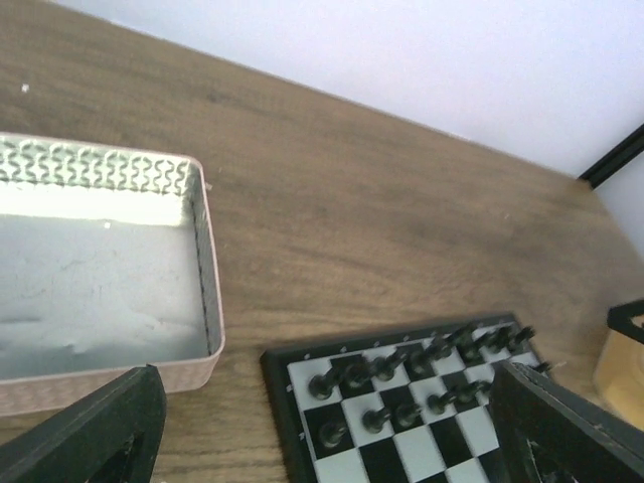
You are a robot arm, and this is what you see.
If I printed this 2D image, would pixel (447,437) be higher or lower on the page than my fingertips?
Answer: lower
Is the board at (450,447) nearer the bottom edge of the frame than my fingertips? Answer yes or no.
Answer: yes
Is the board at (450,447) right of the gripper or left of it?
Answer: right
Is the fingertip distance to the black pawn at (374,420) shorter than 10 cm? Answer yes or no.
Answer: no
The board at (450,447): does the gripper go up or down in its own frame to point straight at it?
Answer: down
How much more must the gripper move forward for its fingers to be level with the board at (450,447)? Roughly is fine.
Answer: approx. 0.13 m
